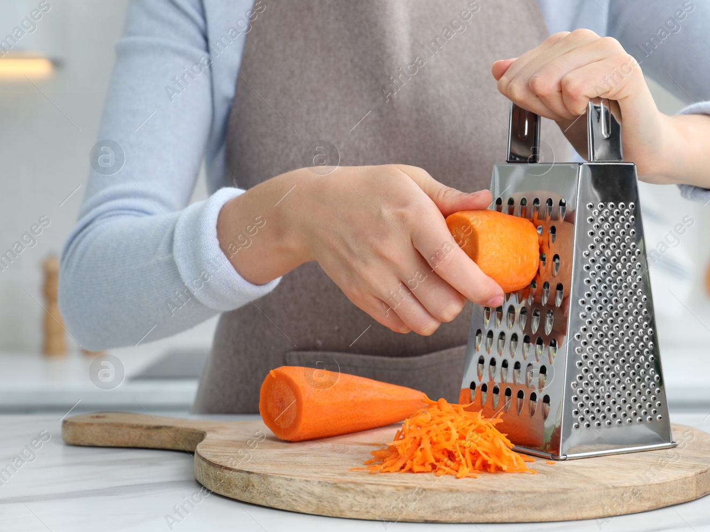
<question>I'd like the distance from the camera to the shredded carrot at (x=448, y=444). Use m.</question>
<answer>In this image, the depth of the shredded carrot at (x=448, y=444) is roughly 0.781 metres.</answer>
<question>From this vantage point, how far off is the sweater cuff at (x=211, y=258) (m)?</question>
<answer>The sweater cuff at (x=211, y=258) is at a depth of 0.911 metres.</answer>
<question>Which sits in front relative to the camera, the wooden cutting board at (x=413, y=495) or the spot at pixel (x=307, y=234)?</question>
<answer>Of the wooden cutting board at (x=413, y=495) and the spot at pixel (x=307, y=234), the lower depth value goes to the wooden cutting board at (x=413, y=495).</answer>
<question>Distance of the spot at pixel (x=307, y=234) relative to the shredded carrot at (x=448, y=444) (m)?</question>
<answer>A string stretched from the shredded carrot at (x=448, y=444) to the spot at pixel (x=307, y=234) would measure 0.188 metres.</answer>
